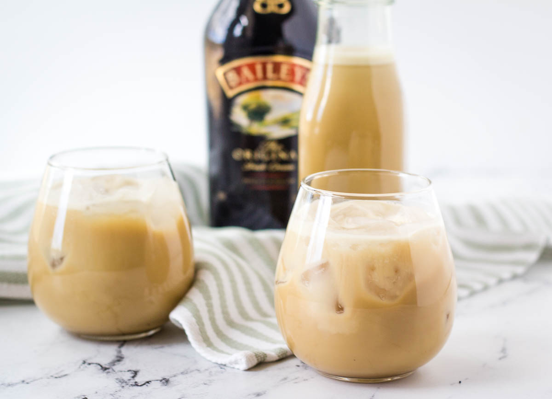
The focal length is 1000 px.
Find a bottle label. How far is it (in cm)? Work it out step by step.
Pixel: (265, 118)
Edges: (262, 56), (268, 190)
Apparent size = √((268 − 262)² + (190 − 56)²) = 134 px
Actual size ≈ 9.7 cm
Depth = focal length × actual size / apparent size = 1000 × 9.7 / 134 = 72.4 cm
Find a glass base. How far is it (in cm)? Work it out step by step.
Pixel: (367, 379)
Edges: (319, 373), (414, 371)
Apparent size = √((414 − 319)² + (373 − 371)²) = 95 px
Actual size ≈ 5.0 cm
Depth = focal length × actual size / apparent size = 1000 × 5.0 / 95 = 52.6 cm
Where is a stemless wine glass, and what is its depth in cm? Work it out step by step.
Pixel: (366, 275)
Edges: (366, 169), (366, 381)
Apparent size = 381 − 169 = 212 px
Actual size ≈ 10.8 cm
Depth = focal length × actual size / apparent size = 1000 × 10.8 / 212 = 50.9 cm
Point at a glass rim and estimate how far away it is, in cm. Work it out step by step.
Pixel: (364, 195)
Edges: (300, 183), (431, 184)
Apparent size = √((431 − 300)² + (184 − 183)²) = 131 px
Actual size ≈ 6.9 cm
Depth = focal length × actual size / apparent size = 1000 × 6.9 / 131 = 52.7 cm
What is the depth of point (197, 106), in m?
0.98
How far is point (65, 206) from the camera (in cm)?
56.7
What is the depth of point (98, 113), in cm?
96.9
